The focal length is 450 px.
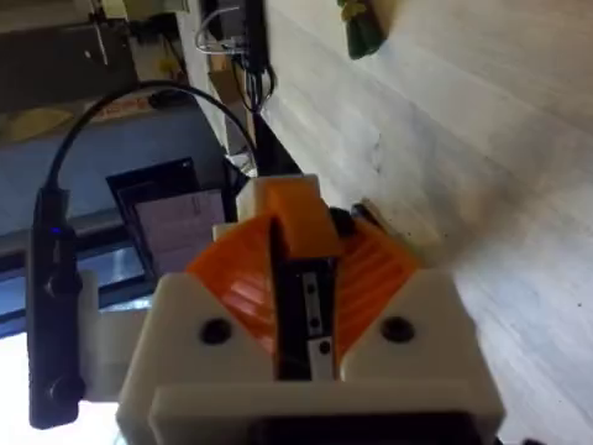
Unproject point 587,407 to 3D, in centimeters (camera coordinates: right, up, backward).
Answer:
(17.4, -11.1, -27.2)

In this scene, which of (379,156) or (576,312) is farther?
(379,156)

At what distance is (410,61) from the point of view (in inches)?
13.95

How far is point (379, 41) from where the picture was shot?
38.7 centimetres

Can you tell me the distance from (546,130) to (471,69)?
0.070 metres

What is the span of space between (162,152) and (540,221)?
8.971 ft

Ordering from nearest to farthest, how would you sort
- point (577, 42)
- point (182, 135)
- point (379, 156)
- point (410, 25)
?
1. point (577, 42)
2. point (410, 25)
3. point (379, 156)
4. point (182, 135)

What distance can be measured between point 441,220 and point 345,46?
0.209 meters

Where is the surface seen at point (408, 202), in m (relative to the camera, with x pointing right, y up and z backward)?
(0.102, 0.019, -0.415)

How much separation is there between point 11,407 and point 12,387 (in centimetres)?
12.0

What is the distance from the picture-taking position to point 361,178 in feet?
1.648

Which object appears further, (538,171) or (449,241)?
(449,241)

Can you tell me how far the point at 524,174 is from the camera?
0.273 m

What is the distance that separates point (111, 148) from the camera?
8.842 ft

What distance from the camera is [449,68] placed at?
0.314 metres

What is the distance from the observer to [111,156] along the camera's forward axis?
8.901 ft

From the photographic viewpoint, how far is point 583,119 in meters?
0.226

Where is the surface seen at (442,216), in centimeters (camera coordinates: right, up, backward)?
(11.9, 0.5, -36.7)

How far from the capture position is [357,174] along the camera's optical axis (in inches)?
19.99

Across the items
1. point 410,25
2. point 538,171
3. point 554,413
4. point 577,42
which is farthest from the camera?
point 410,25

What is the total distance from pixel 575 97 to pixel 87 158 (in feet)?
9.294

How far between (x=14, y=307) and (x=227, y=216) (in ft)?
8.356
